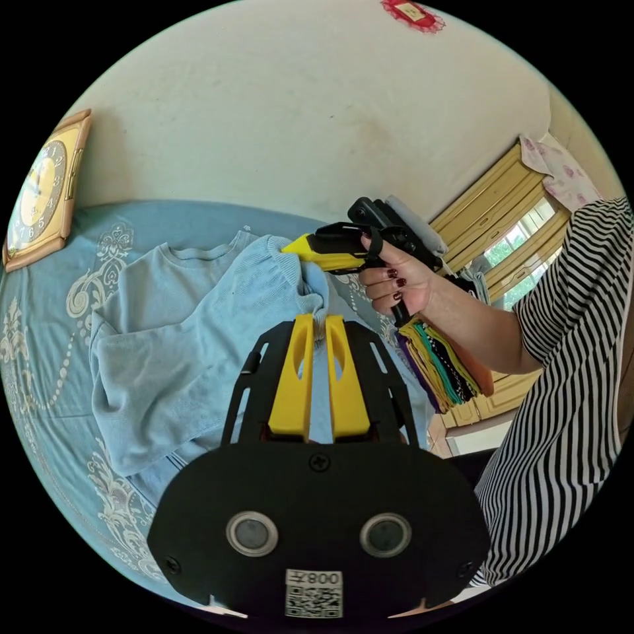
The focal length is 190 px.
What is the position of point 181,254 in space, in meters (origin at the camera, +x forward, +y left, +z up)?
(0.344, 0.326, 0.163)

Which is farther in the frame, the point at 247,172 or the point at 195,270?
the point at 247,172

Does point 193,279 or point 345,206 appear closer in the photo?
point 193,279

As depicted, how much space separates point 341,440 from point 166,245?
20.22 inches

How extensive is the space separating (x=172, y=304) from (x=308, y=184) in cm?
68.3

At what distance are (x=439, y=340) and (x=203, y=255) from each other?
30.44 inches

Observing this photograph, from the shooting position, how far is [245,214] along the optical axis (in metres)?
0.56

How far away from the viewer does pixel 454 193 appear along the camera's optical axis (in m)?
1.04

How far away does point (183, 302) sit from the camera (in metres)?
0.31

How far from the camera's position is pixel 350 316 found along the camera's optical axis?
1.915 ft

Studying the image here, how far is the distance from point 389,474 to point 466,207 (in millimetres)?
1815

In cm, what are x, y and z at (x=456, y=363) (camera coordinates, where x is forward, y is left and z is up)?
(55.8, -49.6, -14.5)

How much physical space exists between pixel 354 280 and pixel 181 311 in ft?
2.00

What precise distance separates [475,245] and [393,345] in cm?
129.2

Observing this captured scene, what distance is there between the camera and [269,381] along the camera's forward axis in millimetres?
79

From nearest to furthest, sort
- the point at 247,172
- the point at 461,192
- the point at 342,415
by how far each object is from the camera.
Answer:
1. the point at 342,415
2. the point at 247,172
3. the point at 461,192

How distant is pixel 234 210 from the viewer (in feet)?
1.78

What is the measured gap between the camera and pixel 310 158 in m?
0.53

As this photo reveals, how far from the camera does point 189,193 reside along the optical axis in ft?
1.43

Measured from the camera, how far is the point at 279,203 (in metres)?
0.66

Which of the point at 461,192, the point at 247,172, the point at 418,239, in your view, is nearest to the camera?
the point at 247,172

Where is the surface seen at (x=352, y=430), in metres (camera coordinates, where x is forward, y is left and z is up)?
(0.062, -0.012, -0.040)

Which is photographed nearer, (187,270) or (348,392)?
(348,392)
